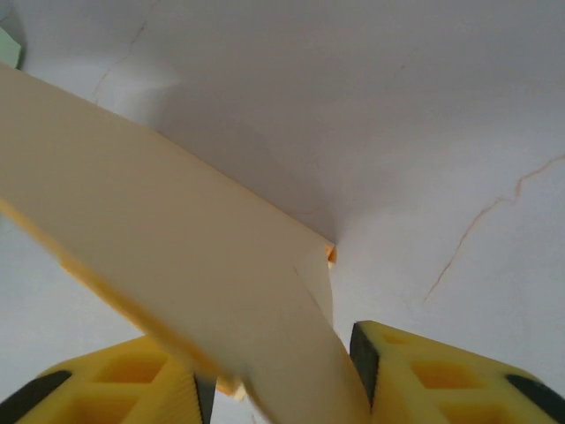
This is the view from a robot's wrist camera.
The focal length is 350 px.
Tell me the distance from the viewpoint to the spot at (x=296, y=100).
0.219 m
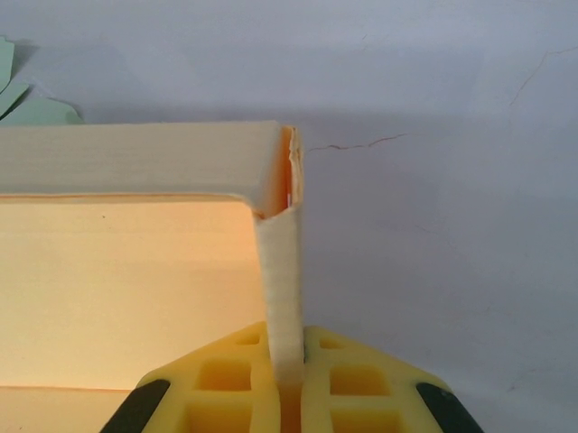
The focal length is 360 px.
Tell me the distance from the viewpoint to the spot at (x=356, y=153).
0.234 m
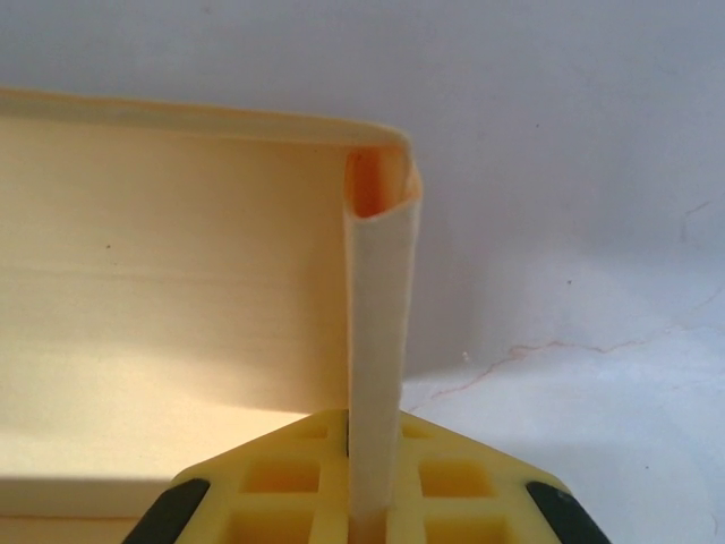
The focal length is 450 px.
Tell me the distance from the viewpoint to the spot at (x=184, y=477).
0.064 m
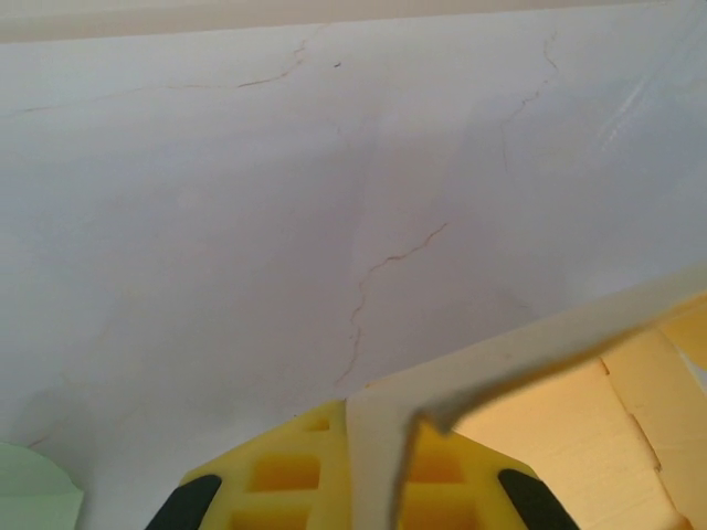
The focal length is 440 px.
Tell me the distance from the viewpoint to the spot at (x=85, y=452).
0.188 m
